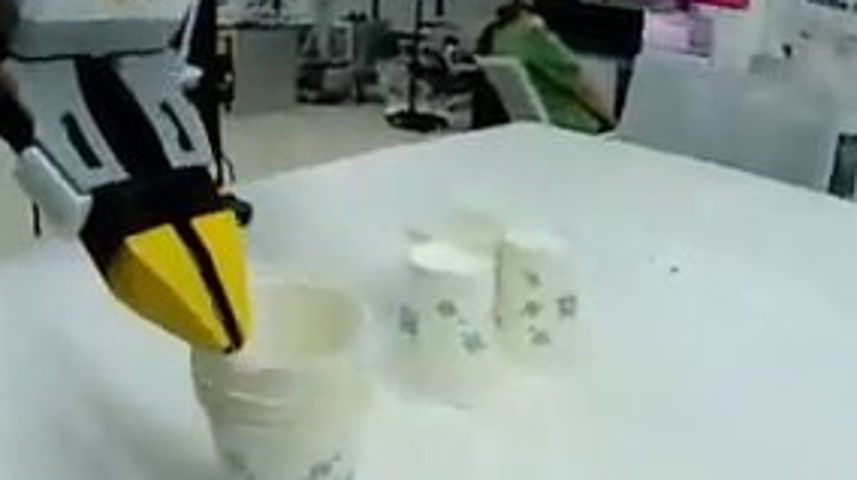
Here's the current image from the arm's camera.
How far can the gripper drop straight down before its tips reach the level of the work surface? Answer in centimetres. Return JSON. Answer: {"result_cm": 13.4}
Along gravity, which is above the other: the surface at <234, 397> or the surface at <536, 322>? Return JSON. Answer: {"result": "surface at <234, 397>"}
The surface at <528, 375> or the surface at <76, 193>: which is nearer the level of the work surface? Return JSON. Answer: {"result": "surface at <528, 375>"}
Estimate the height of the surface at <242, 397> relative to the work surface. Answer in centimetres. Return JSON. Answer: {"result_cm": 9.5}
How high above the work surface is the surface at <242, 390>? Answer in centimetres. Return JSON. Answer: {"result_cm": 9.8}
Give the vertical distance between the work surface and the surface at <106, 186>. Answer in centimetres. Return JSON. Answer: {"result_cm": 16.9}
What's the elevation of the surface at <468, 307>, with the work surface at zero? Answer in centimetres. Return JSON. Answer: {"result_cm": 6.4}
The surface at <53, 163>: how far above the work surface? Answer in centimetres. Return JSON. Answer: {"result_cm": 17.8}
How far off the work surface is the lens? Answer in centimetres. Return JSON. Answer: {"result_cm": 22.7}
